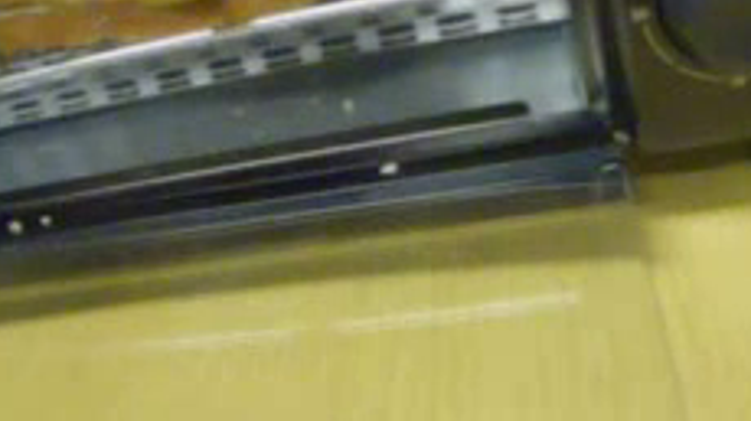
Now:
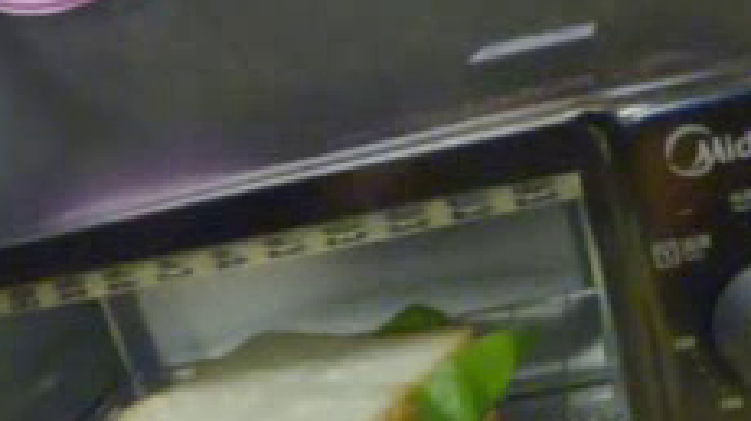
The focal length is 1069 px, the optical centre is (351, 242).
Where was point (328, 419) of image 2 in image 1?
out of view
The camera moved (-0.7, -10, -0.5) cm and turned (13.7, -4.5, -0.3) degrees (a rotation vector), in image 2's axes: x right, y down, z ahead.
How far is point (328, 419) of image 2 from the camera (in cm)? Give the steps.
Match in image 1: out of view, so can't triangulate
Estimated depth ≈ 32.1 cm
